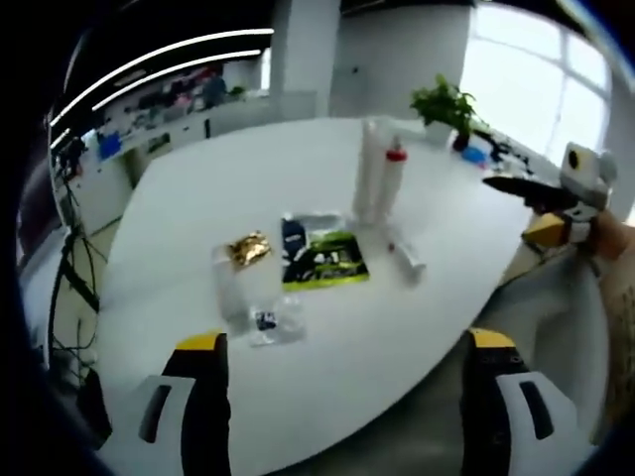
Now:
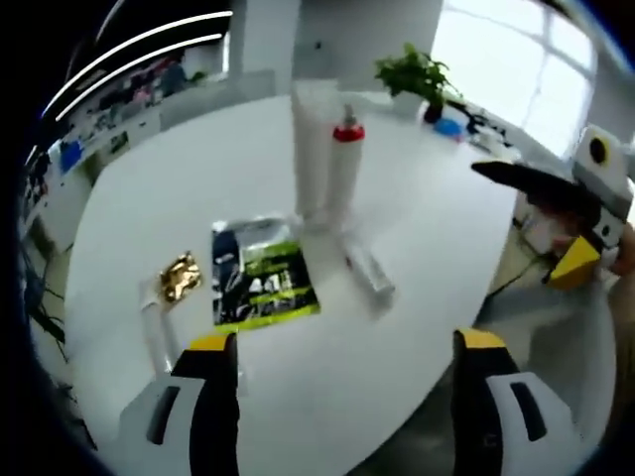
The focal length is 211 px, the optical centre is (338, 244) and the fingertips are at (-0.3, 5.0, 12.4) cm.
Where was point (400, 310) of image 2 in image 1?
[431, 284]
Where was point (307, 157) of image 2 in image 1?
[368, 168]
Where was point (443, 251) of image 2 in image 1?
[465, 249]
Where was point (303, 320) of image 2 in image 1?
[355, 285]
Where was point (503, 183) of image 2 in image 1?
[504, 193]
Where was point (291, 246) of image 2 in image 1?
[346, 234]
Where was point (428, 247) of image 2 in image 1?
[453, 245]
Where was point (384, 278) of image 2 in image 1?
[418, 258]
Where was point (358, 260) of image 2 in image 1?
[399, 245]
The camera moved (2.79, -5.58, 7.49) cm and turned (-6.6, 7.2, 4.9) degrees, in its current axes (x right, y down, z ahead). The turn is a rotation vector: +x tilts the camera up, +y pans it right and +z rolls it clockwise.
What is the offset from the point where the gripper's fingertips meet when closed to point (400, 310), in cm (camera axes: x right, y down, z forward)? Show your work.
Same point in image 1: (431, 284)
Lens distortion: small
Corrected for the turn = (431, 284) rotated by (6.6, -7.2, -4.9) degrees = (402, 252)
Shift in y = 252 - 310 = -58 px
Pixels from centre = 252 - 244 = 8 px
Depth = (focal length * move down - pixels from centre * move ahead) / shift = (211 * (-5.58) - 8 * 7.49) / (-58) = (-1177.38 - 59.92) / (-58) = -1237.3 / (-58) = 21.3 cm
Right of the camera ~ 6.7 cm
Down from the camera ~ 7.2 cm
Offset = (right, down, depth) - fingertips = (6.7, 7.2, 21.3) - (-0.3, 5.0, 12.4) = (7.0, 2.2, 8.9) cm
Would closing now pinch that exact spot? no
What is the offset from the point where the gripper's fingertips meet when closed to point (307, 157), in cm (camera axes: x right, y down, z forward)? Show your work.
Same point in image 1: (368, 168)
Lens distortion: too large to triangulate
Depth ~ 19.2 cm
Right of the camera ~ -3.0 cm
Down from the camera ~ -8.5 cm
Offset = (right, down, depth) - fingertips = (-3.0, -8.5, 19.2) - (-0.3, 5.0, 12.4) = (-2.7, -13.5, 6.8) cm
Would closing now pinch that exact spot? no
